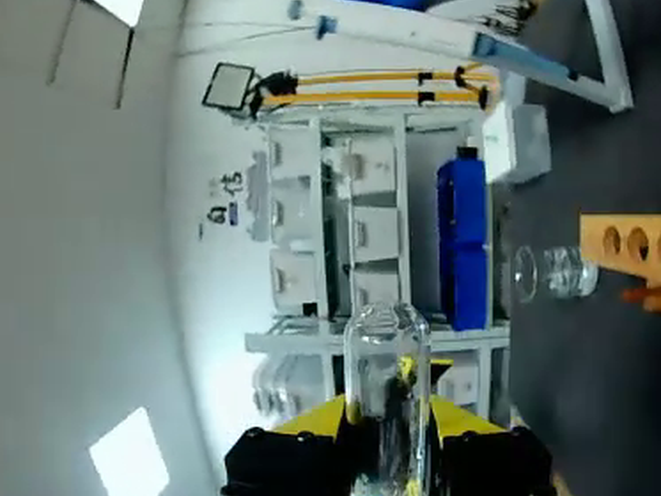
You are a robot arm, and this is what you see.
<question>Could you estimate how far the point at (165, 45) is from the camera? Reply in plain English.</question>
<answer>From where the picture was taken, the point at (165, 45) is about 2.39 m away.</answer>
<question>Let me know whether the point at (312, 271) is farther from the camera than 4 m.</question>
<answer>no</answer>
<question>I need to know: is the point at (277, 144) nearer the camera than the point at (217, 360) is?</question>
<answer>yes</answer>
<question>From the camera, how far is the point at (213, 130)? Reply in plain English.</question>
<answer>The camera's distance to the point at (213, 130) comes out to 2.50 m.</answer>
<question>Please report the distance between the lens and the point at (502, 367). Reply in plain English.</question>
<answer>The distance between the lens and the point at (502, 367) is 1.98 m.</answer>
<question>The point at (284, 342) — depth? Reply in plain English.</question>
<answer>The camera's distance to the point at (284, 342) comes out to 1.93 m.</answer>
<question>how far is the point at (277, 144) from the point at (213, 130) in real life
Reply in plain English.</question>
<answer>distance from the point at (213, 130) to the point at (277, 144) is roughly 0.91 m</answer>
